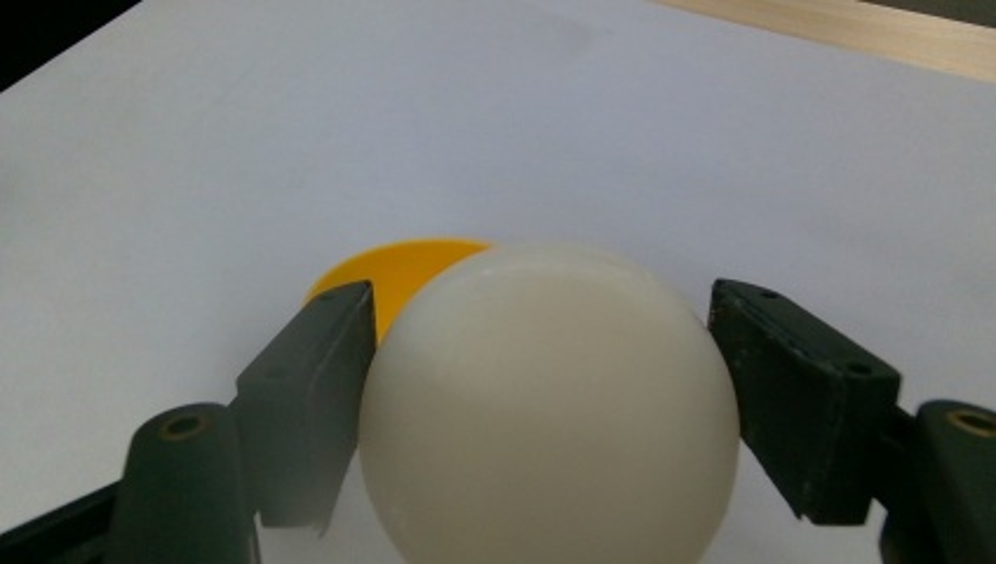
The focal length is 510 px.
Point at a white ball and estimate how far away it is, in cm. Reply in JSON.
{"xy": [550, 433], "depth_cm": 7.4}
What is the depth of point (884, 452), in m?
0.065
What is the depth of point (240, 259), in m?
0.241
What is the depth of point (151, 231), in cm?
25.7
